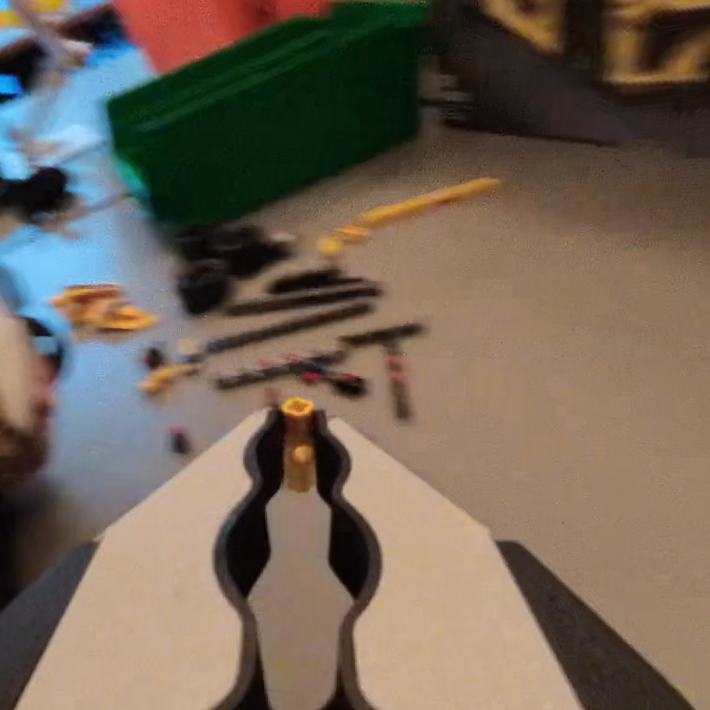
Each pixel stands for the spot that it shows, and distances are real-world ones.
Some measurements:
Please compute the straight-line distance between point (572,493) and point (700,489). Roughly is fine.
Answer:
~2 inches
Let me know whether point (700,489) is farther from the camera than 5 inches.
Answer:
yes
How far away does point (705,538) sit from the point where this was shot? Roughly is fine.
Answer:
~9 inches
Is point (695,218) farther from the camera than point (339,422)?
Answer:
yes
